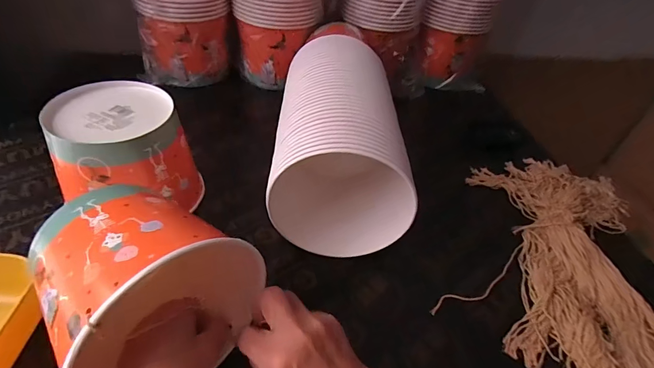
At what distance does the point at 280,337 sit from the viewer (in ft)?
0.967

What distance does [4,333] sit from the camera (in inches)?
12.00

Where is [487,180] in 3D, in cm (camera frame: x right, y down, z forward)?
(26.2, -0.5, 59.3)

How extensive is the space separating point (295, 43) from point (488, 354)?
57.3 centimetres

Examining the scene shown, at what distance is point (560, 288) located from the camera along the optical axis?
17.18 inches

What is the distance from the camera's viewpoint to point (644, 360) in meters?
0.385

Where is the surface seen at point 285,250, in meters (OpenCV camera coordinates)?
(-0.052, 0.084, 0.456)

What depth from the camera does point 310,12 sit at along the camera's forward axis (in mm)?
650

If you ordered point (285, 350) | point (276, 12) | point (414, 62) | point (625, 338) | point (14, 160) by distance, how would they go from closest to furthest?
point (285, 350) → point (625, 338) → point (14, 160) → point (276, 12) → point (414, 62)

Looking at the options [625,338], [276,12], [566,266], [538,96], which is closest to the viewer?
[625,338]

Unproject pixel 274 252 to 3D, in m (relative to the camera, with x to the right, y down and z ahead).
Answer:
(-0.065, 0.085, 0.454)

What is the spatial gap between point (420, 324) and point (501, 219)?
0.768 feet

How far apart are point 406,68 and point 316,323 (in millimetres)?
640

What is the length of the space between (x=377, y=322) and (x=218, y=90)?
546mm

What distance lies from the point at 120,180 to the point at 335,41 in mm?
336

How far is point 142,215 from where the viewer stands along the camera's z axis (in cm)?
29.2

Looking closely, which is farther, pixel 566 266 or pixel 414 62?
pixel 414 62

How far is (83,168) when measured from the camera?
37.6cm

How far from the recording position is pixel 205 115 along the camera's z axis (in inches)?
26.57

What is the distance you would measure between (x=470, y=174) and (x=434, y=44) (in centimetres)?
32.4

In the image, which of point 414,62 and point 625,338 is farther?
point 414,62

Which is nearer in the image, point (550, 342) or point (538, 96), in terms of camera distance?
point (550, 342)

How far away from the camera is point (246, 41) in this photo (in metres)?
0.705
